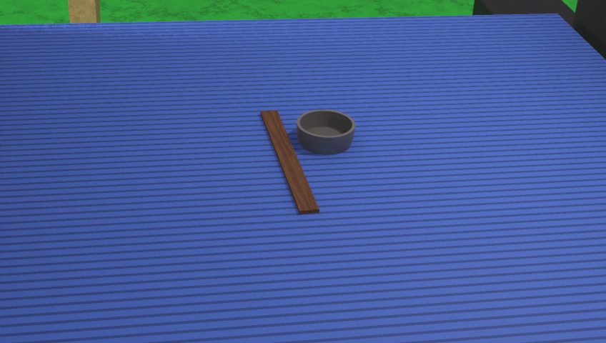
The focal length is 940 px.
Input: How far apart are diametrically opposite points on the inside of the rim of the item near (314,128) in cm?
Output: 6.5
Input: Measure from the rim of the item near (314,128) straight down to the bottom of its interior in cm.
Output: 2.2
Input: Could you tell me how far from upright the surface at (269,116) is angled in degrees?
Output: 90
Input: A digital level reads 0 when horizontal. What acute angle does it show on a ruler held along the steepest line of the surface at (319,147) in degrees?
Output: 82
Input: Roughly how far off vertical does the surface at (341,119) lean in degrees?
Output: 3
